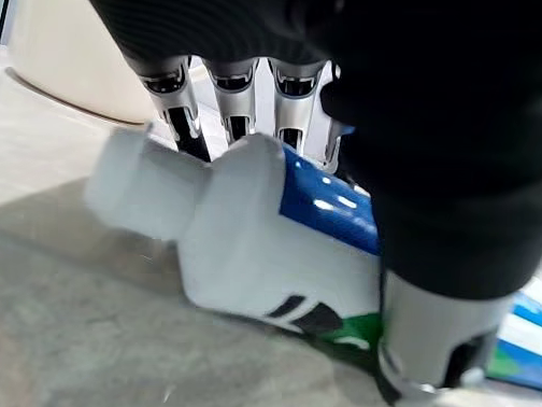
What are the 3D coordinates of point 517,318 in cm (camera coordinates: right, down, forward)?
(10.3, 4.8, 14.0)

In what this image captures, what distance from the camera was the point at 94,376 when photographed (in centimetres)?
8.1

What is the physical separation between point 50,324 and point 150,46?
0.245ft

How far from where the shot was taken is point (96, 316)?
91 millimetres

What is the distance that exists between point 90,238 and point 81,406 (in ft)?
0.165

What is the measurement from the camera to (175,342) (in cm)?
9.4

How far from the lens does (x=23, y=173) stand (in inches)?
4.85

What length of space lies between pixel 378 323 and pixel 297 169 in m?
0.047

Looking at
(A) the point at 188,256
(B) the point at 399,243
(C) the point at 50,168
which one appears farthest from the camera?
(C) the point at 50,168

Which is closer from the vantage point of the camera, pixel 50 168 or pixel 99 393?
pixel 99 393

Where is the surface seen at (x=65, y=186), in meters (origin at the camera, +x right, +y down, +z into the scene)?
(-0.079, -0.006, 0.129)

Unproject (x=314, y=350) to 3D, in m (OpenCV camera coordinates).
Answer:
(0.014, 0.049, 0.111)

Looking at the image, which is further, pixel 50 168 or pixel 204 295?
pixel 50 168

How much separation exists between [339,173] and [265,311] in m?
0.099

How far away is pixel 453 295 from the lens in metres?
0.067

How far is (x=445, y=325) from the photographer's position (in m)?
0.073

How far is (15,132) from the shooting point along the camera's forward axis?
151 millimetres

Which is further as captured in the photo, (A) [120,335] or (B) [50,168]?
(B) [50,168]

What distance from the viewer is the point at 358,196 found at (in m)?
0.105

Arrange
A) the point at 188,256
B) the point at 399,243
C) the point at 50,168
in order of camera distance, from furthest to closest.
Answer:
the point at 50,168, the point at 188,256, the point at 399,243

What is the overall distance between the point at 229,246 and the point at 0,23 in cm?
60.5

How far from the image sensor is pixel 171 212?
84mm

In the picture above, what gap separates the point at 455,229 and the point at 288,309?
45 millimetres
